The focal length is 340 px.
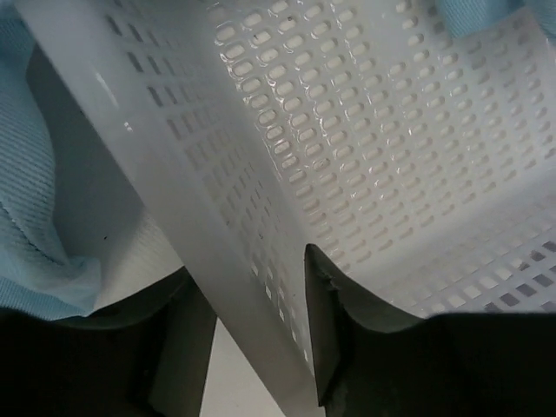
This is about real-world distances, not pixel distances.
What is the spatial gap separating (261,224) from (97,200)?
0.349ft

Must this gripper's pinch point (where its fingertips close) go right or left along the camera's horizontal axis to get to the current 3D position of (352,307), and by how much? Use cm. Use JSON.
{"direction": "right", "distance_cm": 2.4}

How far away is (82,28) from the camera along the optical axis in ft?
0.243

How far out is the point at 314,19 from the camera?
0.168m

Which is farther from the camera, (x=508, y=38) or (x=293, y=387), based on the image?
(x=508, y=38)

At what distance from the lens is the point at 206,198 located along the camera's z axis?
93 millimetres

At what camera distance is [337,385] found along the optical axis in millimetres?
61

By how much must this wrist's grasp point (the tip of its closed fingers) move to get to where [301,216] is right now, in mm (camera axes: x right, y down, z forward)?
(19, -15, 47)

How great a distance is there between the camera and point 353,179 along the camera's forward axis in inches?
7.74

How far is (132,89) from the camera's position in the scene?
0.264 feet

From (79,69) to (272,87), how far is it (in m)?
0.113

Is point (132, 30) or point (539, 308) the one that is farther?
point (539, 308)

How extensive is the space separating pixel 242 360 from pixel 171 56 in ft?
0.618

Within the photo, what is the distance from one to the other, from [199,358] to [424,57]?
184 millimetres

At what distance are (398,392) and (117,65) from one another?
0.085 metres

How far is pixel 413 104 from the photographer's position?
0.190 meters

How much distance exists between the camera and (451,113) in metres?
0.196

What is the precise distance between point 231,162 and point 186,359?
0.245 ft

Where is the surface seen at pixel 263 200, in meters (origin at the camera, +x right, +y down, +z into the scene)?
(-0.007, -0.006, 0.157)

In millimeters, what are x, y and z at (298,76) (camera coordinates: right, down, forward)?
(10, -71, 175)

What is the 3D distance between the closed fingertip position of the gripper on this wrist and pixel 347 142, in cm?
8.3

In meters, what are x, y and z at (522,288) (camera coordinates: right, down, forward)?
(0.131, 0.040, 0.181)

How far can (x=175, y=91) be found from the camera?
0.349 ft

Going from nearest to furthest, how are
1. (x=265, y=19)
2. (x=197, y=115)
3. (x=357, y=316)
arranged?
(x=357, y=316) < (x=197, y=115) < (x=265, y=19)

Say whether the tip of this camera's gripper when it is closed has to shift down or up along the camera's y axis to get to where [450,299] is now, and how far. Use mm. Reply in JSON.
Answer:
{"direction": "down", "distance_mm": 31}

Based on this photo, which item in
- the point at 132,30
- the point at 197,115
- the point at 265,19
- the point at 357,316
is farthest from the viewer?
the point at 265,19

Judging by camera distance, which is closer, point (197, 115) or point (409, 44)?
point (197, 115)
